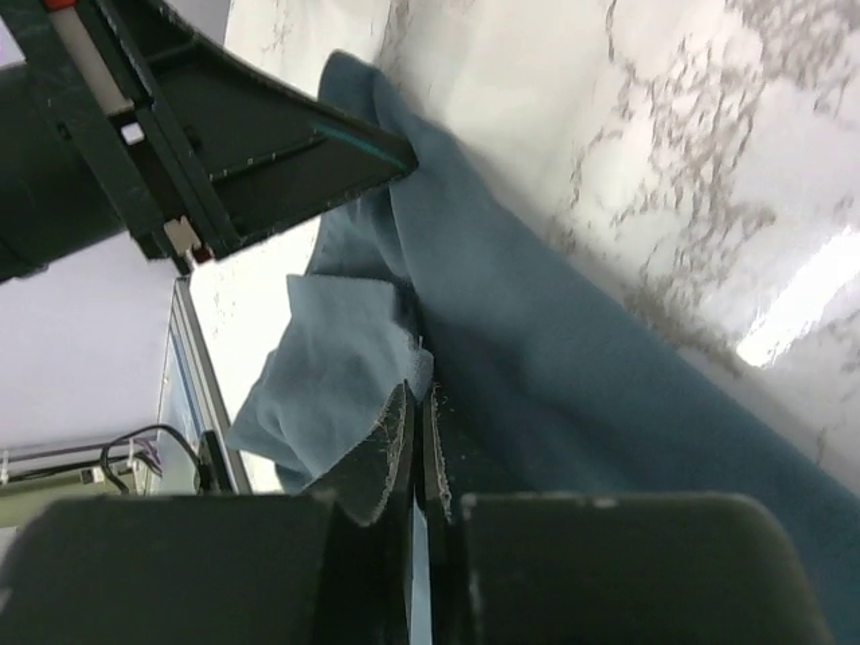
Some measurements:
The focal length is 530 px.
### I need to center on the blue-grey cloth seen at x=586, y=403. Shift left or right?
I'm going with right.

